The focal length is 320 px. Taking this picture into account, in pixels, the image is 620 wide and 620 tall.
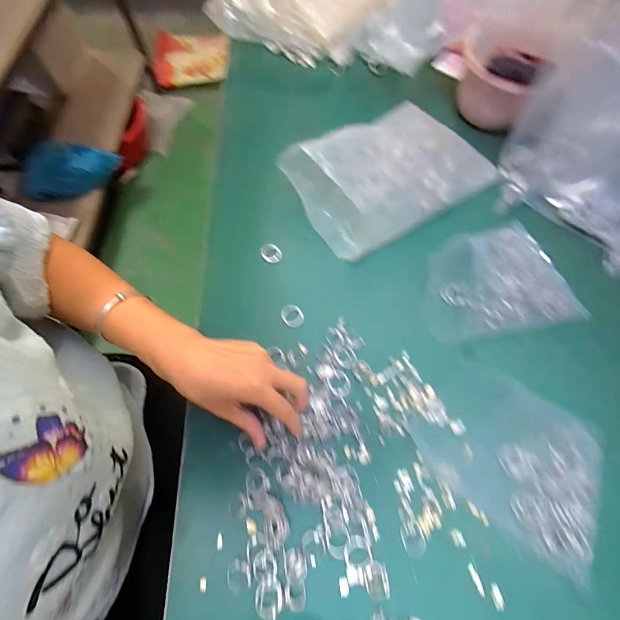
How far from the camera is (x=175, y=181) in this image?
1.27 meters

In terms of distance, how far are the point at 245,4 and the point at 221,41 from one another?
1.29 m

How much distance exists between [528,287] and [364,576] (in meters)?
0.35

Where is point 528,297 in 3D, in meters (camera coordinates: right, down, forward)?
(0.260, -0.015, 0.378)

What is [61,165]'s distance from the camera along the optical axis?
1047 millimetres

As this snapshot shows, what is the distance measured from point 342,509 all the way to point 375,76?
2.096 feet

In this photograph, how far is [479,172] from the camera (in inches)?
17.74

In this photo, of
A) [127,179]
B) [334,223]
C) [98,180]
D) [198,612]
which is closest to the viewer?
[198,612]

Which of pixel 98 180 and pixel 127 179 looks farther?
pixel 127 179

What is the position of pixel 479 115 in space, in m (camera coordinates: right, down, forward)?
(0.254, -0.291, 0.475)

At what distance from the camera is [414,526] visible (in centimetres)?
29.3

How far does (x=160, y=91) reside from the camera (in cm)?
158.9

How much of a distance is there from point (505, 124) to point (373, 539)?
0.56 metres

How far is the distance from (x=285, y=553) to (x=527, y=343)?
0.33 metres

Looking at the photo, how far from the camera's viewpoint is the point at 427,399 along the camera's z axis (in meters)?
0.34

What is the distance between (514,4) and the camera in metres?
0.37

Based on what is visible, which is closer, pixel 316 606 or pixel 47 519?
pixel 47 519

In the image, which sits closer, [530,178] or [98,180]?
[530,178]

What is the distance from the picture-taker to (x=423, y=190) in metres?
0.43

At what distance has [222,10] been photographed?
556 millimetres

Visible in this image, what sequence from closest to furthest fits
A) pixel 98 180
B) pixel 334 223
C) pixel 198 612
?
pixel 198 612 → pixel 334 223 → pixel 98 180

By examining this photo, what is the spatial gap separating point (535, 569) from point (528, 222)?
39.5 centimetres

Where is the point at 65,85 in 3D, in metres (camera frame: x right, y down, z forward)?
(-1.090, -1.000, 1.411)
